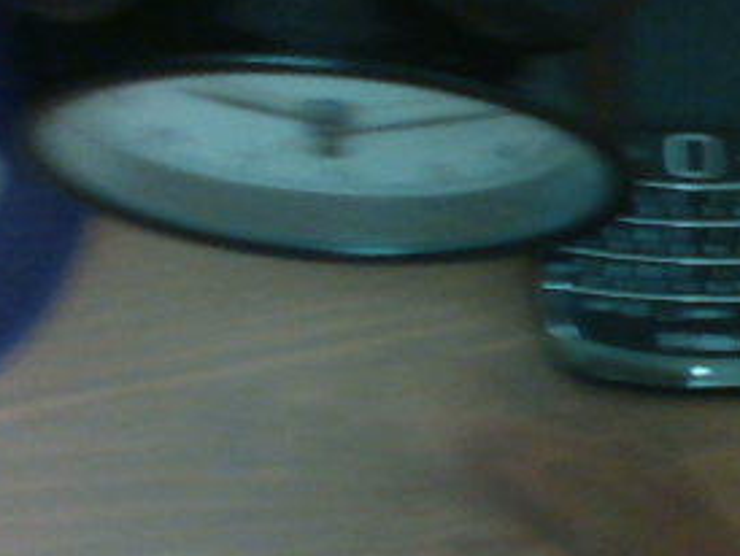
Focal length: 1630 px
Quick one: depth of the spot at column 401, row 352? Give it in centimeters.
I'd say 33.4 cm.
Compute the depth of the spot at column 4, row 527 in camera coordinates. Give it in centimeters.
That's 32.9 cm.
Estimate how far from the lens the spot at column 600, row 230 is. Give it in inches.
The depth is 12.6 in.
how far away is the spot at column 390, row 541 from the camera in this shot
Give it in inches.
I'd estimate 12.9 in.
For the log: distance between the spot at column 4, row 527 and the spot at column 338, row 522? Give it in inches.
Looks like 2.6 in.
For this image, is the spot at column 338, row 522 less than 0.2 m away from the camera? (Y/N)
N
